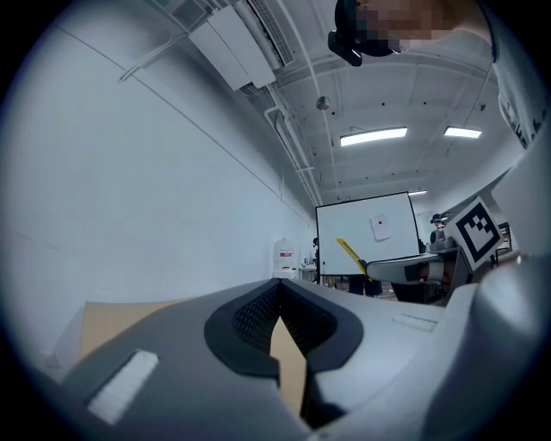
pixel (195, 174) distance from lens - 2.8 feet
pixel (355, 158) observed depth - 9.8 feet
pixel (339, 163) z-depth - 10.5 feet
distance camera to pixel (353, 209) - 4.4 feet
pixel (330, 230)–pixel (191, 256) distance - 4.5 feet
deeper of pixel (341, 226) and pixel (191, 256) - pixel (341, 226)
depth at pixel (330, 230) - 4.7 feet
